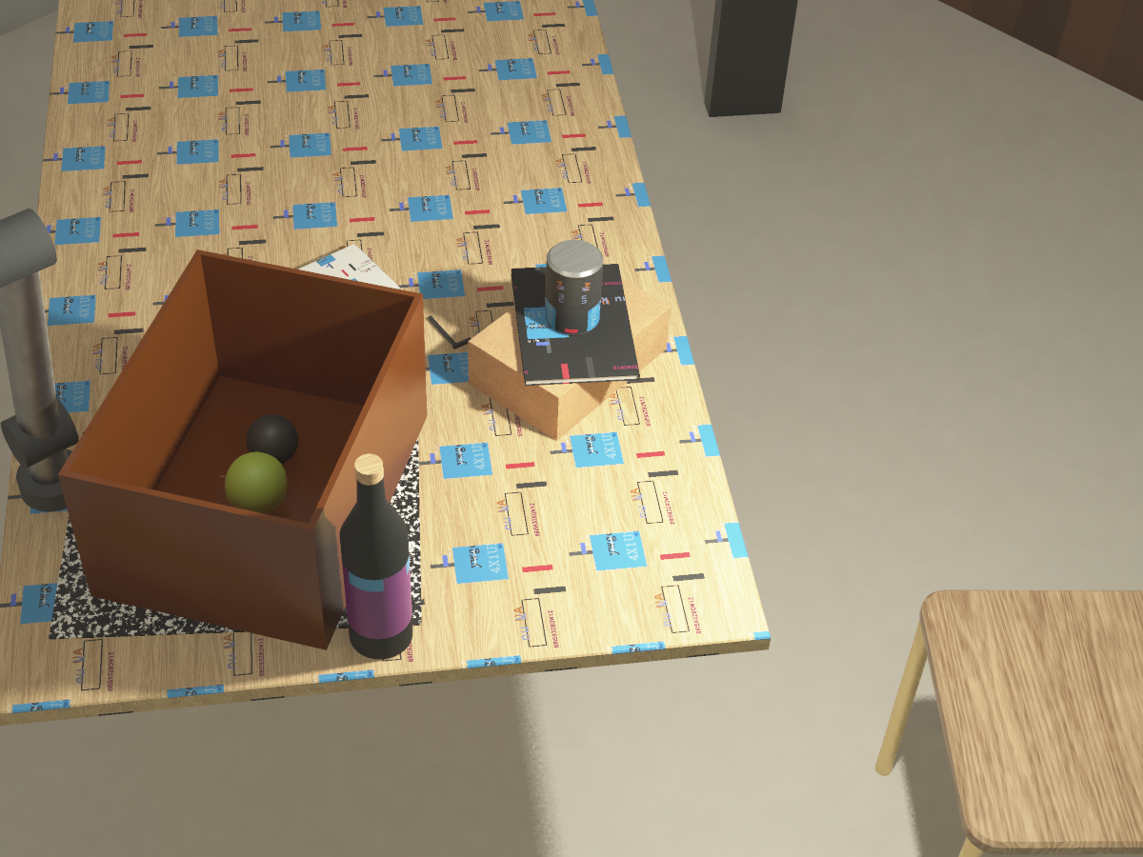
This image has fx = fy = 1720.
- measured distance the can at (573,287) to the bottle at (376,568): 1.7 ft
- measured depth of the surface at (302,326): 7.3 ft
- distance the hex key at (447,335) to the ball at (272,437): 1.1 ft
